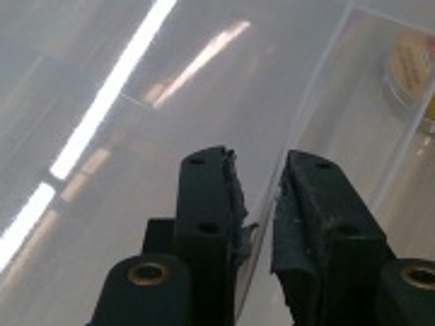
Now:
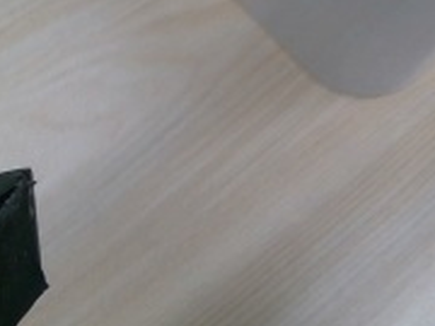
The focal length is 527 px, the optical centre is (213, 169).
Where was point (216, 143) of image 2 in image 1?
out of view
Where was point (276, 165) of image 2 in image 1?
out of view
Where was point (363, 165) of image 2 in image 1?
out of view
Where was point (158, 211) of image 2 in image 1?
out of view
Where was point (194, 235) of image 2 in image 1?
out of view
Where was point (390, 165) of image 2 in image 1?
out of view
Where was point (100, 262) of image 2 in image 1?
out of view
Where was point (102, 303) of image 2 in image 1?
out of view
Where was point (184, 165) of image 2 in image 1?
out of view
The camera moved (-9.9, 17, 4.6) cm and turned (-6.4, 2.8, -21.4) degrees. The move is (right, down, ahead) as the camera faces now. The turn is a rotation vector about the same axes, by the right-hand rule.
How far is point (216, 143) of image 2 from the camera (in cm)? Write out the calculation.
In image 1: out of view, so can't triangulate
Estimated depth ≈ 18.6 cm
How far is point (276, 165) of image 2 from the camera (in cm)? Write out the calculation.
In image 1: out of view, so can't triangulate
Estimated depth ≈ 18.5 cm
